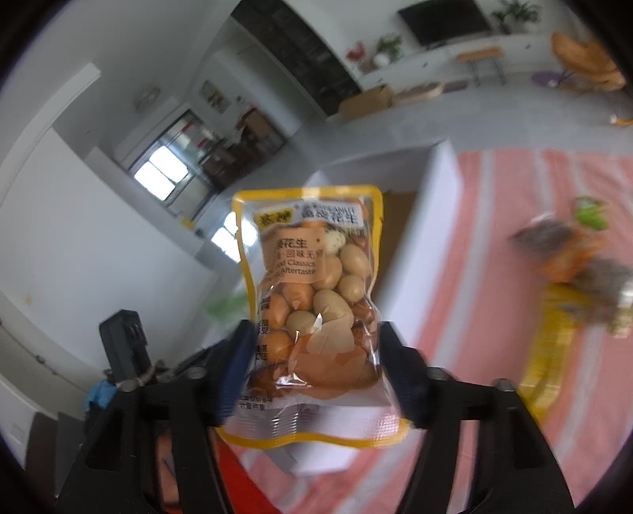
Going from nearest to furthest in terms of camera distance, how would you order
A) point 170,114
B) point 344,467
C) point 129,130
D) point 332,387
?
point 332,387, point 344,467, point 129,130, point 170,114

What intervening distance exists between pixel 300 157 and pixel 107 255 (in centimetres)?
236.1

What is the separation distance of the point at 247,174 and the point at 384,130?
2827 millimetres

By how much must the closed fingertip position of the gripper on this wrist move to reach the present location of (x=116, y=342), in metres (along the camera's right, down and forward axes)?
(-0.168, 0.032, 0.019)

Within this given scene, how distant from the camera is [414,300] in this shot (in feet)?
0.967

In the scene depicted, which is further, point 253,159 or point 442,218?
point 253,159

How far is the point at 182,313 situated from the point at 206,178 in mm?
3264

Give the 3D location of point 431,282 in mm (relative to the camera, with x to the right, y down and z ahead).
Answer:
(157, 28, 298)

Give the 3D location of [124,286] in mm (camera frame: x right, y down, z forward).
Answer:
(-1539, 205, 1548)

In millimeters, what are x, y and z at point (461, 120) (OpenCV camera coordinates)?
(1059, -1012, 1297)

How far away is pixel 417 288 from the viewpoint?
298mm

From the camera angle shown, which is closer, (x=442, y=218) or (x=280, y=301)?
(x=280, y=301)

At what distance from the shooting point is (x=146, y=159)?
347.7cm

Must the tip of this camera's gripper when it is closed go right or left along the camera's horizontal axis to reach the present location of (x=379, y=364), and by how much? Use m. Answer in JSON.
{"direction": "right", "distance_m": 0.027}

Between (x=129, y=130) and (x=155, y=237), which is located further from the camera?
(x=129, y=130)

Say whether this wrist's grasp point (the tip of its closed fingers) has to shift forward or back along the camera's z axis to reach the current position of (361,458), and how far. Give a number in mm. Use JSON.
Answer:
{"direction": "forward", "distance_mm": 78}

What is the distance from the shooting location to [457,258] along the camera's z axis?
0.290m

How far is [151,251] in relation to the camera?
169.8 cm

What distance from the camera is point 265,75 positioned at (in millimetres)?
3123

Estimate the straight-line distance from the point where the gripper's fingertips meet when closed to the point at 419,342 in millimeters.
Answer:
192

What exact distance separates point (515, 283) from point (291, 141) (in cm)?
400.5

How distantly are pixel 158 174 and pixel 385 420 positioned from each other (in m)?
4.933

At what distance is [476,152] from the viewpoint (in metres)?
0.366

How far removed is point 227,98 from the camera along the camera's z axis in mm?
3378

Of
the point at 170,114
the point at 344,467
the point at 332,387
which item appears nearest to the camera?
the point at 332,387

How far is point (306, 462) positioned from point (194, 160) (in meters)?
5.031

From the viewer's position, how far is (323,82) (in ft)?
8.066
